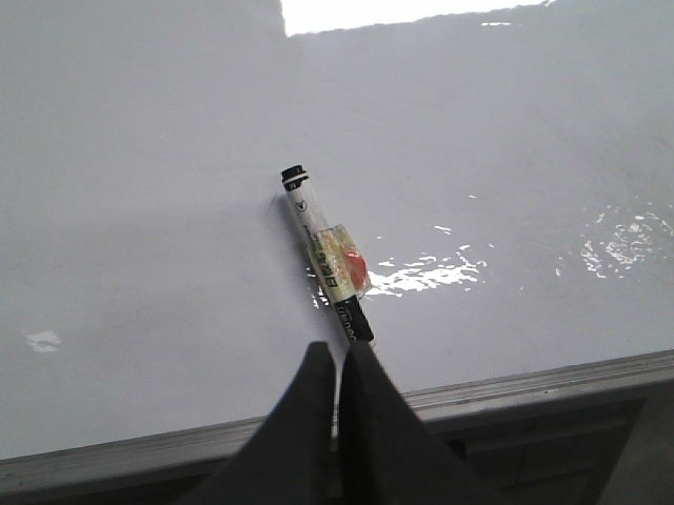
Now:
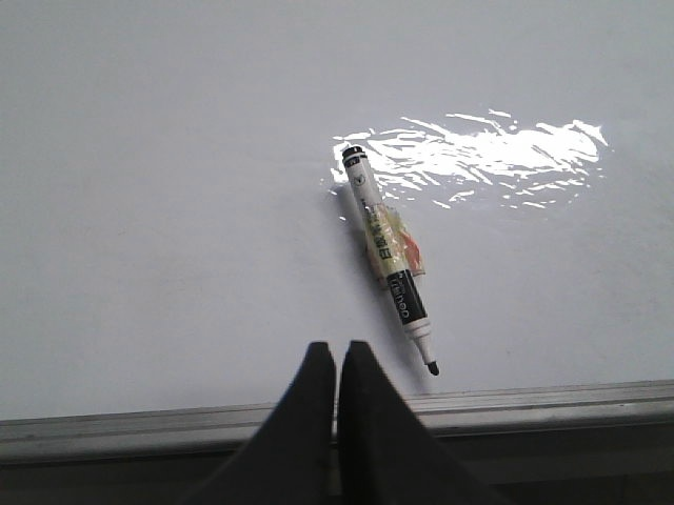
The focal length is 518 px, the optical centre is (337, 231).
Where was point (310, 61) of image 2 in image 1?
[239, 41]
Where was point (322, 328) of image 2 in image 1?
[275, 348]
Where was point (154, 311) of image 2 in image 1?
[106, 348]
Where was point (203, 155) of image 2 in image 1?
[132, 170]
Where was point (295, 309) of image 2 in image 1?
[246, 331]
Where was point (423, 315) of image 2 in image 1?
[370, 337]
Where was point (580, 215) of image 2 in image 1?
[525, 207]
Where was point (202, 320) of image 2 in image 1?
[156, 351]
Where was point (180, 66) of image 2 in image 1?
[88, 58]
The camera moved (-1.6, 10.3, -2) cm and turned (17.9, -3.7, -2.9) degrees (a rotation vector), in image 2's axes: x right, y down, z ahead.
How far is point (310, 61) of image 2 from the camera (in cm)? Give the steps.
Same point in image 1: (239, 41)
Lens distortion: small
Without the rotation = (239, 41) rotated by (-17.9, 3.7, 2.9) degrees = (284, 208)
Disparity in y = 208 - 61 = 147 px
Pixels from centre = 208 - 231 = -23 px
Depth = (focal length * move down - pixels from centre * move ahead) / disparity = (518 * 10.3 - (-23) * (-2)) / 147 = (5335.4 - 46) / 147 = 5289.4 / 147 = 36.0 cm
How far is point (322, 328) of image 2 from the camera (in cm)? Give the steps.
Same point in image 1: (275, 348)
Lens distortion: small
Without the rotation = (275, 348) rotated by (-17.9, 3.7, 2.9) degrees = (292, 533)
Disparity in y = 533 - 328 = 205 px
Pixels from centre = 533 - 231 = 302 px
Depth = (focal length * move down - pixels from centre * move ahead) / disparity = (518 * 10.3 - 302 * (-2)) / 205 = (5335.4 - (-604)) / 205 = 5939.4 / 205 = 29.0 cm
